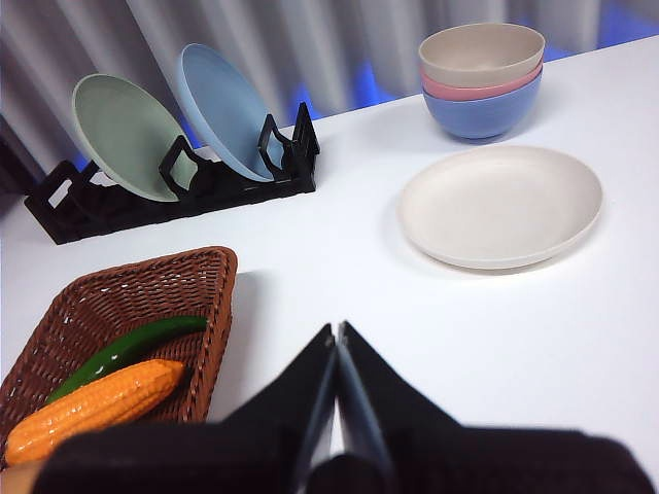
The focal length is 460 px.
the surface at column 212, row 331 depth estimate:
37.3 centimeters.
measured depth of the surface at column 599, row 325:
36.6 centimeters.
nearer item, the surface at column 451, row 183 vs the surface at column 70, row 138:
The surface at column 451, row 183.
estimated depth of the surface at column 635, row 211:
44.7 centimeters.
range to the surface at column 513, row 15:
69.3 centimeters.
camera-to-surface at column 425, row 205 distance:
52.0 centimeters.
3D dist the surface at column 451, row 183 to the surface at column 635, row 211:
18.3 centimeters.
